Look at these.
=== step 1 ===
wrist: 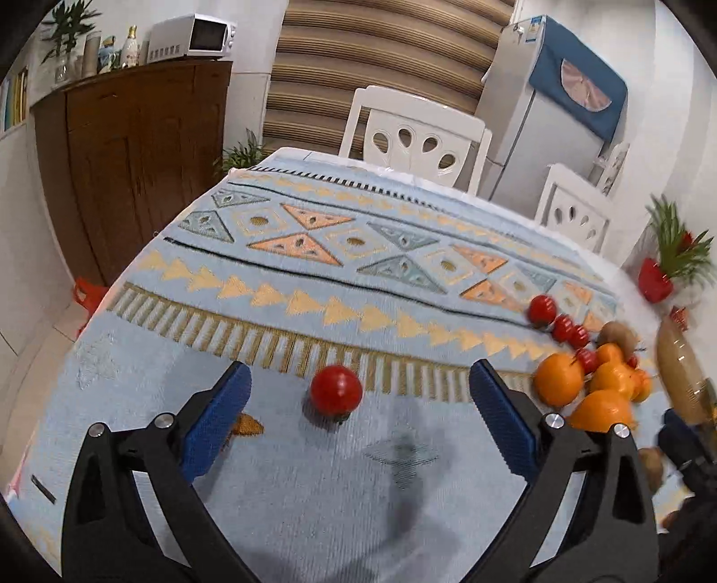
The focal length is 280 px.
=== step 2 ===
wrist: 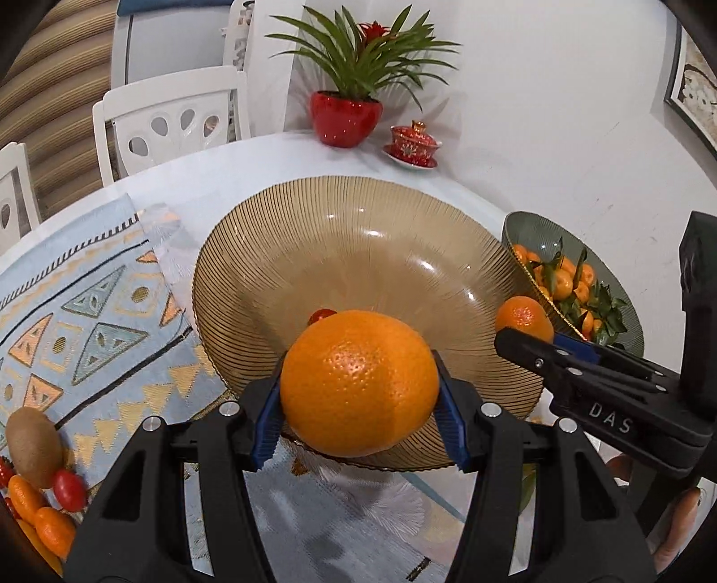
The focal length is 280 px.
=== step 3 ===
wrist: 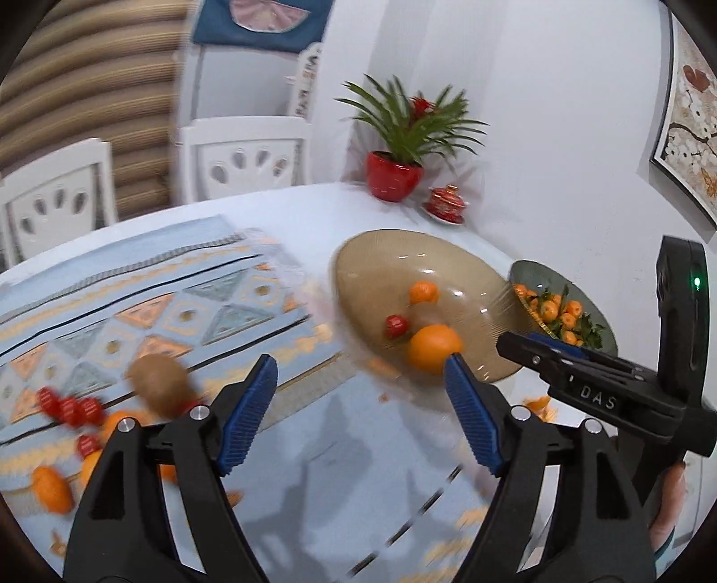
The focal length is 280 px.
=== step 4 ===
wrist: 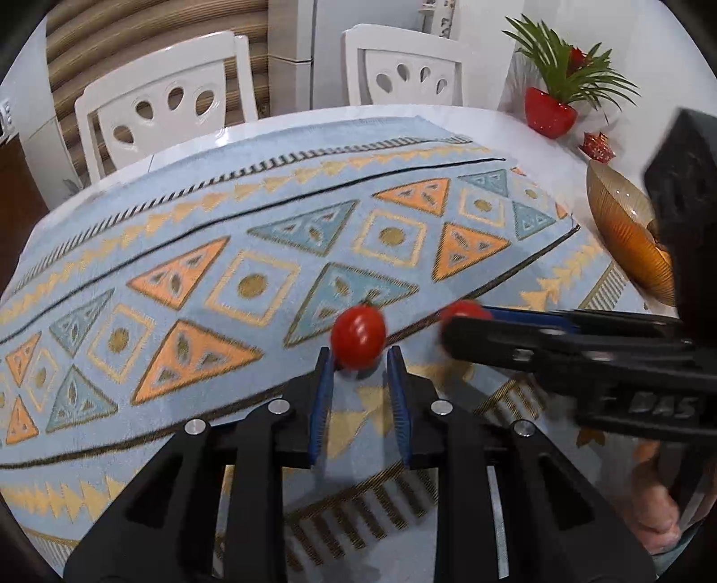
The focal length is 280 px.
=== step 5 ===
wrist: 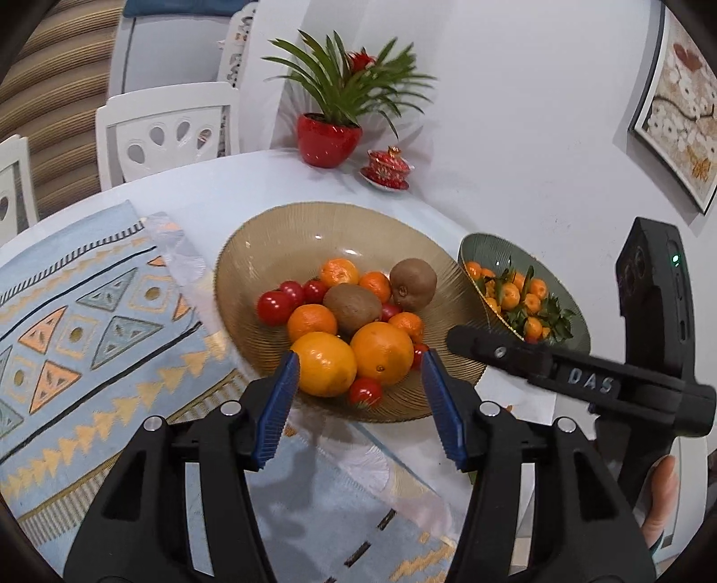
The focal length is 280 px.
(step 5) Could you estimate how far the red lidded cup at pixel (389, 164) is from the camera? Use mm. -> Approx. 543mm.
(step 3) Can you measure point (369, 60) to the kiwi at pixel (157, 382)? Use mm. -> Approx. 781mm.
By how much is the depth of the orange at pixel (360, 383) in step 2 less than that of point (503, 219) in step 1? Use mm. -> 402mm.
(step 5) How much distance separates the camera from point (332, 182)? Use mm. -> Approx. 565mm.
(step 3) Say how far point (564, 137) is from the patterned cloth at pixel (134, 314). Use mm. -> Approx. 851mm.
